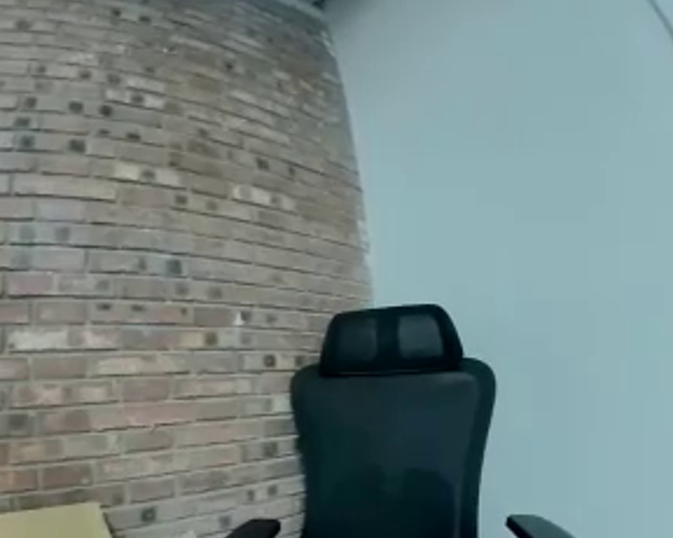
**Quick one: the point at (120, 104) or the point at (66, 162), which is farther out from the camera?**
the point at (120, 104)

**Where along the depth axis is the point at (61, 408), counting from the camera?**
around 518 mm

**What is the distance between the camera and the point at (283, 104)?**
around 1245 mm

